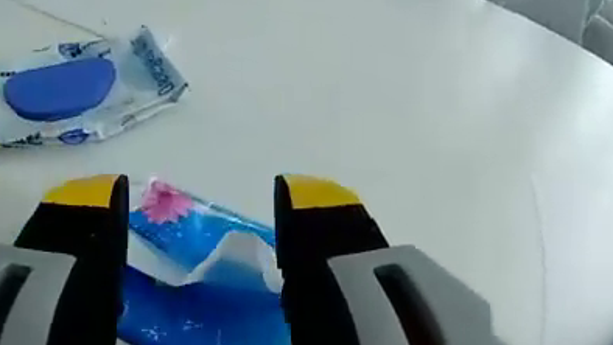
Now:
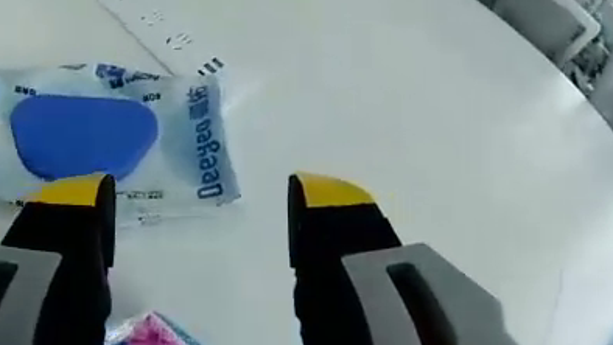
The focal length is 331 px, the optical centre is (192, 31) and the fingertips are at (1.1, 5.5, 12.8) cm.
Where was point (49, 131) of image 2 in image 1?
[35, 92]
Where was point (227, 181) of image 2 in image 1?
[175, 78]
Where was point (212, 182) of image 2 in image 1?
[165, 83]
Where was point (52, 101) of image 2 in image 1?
[31, 74]
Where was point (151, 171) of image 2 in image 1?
[119, 94]
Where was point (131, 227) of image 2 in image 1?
[117, 133]
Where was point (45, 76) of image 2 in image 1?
[21, 60]
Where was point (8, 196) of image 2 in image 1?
[16, 140]
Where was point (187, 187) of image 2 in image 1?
[149, 92]
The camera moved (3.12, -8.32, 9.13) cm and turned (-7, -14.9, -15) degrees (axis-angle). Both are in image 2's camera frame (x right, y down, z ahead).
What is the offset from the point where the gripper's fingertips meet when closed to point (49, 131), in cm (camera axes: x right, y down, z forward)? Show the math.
Same point in image 1: (35, 92)
Lens distortion: too large to triangulate
Depth: about 21.3 cm
Right of the camera: about -10.3 cm
Down from the camera: about 7.1 cm
Offset = (right, down, depth) - fingertips = (-10.3, 7.1, 21.3) - (1.1, 5.5, 12.8) = (-11.4, 1.6, 8.5) cm
If I closed now, would that point be between the fingertips? no
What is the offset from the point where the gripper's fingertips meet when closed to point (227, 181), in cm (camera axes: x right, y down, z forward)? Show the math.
Same point in image 1: (175, 78)
Lens distortion: too large to triangulate
Depth: about 19.1 cm
Right of the camera: about 2.1 cm
Down from the camera: about 9.3 cm
Offset = (right, down, depth) - fingertips = (2.1, 9.3, 19.1) - (1.1, 5.5, 12.8) = (1.0, 3.8, 6.3) cm
If I closed now, would that point be between the fingertips? no
